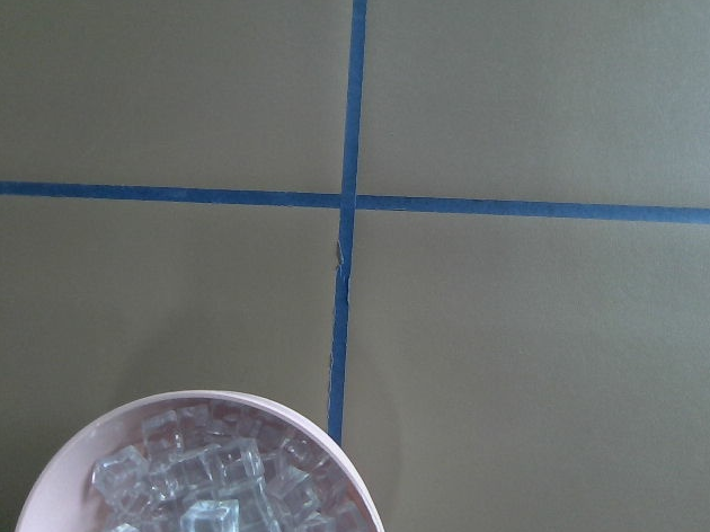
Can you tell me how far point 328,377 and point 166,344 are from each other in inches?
4.67

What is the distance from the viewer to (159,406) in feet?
0.982

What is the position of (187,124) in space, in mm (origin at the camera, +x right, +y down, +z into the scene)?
(-121, -102, 377)

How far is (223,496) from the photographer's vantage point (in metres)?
0.300

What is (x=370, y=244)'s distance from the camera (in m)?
0.364

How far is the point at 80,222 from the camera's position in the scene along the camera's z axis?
381 mm

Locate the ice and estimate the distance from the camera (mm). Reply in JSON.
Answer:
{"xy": [210, 489], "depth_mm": 303}

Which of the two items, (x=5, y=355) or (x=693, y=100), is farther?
(x=5, y=355)

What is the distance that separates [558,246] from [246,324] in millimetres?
222

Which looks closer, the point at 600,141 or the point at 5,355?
the point at 600,141

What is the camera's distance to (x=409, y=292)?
0.360m

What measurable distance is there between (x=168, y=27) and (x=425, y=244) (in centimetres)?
24.5

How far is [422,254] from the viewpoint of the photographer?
36.1 centimetres

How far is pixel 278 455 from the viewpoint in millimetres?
304

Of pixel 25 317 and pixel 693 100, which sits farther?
pixel 25 317

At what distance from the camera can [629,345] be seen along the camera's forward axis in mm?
348

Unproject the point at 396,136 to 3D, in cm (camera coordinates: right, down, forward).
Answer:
(2.9, -9.1, 36.5)

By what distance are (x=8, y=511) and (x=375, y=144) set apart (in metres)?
0.374
